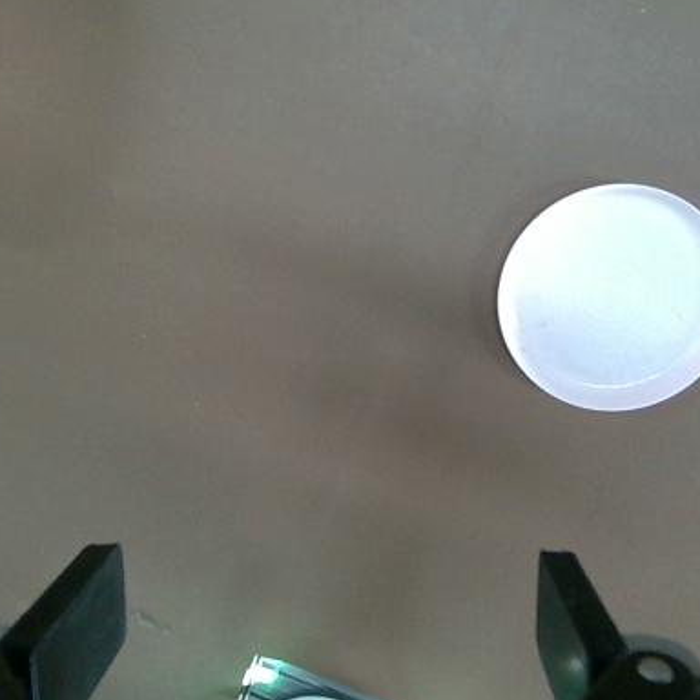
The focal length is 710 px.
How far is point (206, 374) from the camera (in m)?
0.641
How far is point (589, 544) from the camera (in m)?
0.635
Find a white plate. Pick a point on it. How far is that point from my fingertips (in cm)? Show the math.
Where the fingertips would meet: at (337, 566), depth: about 16.4 cm
White plate: at (617, 296), depth: about 57.5 cm
Ahead = object depth - fingertip depth = 57.5 - 16.4 = 41.1 cm
Right of the fingertips: about 20.1 cm
Down from the fingertips: about -7.1 cm
Distance = sqrt(ahead^2 + right^2 + down^2) = sqrt(41.1^2 + 20.1^2 + (-7.1)^2) = 46.3 cm
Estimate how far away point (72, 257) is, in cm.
63.1
